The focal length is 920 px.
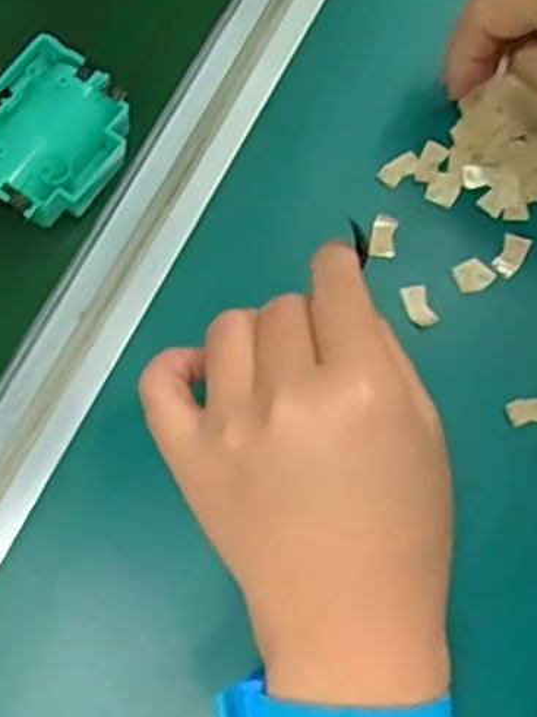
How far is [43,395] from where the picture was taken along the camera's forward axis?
1.310 ft

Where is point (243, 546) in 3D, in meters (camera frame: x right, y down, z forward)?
(-0.008, 0.057, 0.288)

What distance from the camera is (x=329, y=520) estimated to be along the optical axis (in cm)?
28.2

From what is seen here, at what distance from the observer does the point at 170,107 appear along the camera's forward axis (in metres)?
0.43

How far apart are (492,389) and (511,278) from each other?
53 millimetres

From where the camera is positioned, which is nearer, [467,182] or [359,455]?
[359,455]

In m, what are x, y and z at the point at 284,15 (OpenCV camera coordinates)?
(0.007, -0.168, 0.444)

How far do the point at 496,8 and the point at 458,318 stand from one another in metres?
0.13

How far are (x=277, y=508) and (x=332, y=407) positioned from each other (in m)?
0.04

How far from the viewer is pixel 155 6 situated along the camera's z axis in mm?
447

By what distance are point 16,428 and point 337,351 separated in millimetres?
172

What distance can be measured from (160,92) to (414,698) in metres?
0.29

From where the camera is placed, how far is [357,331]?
0.29 meters

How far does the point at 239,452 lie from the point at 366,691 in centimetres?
7.8

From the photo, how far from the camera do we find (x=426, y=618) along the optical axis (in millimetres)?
289

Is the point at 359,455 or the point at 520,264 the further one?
the point at 520,264

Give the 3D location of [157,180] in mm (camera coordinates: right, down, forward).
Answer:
(-52, -84, 424)

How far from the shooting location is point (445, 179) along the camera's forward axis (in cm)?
43.5

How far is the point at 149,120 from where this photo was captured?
437 millimetres

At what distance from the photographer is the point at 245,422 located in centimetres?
28.1
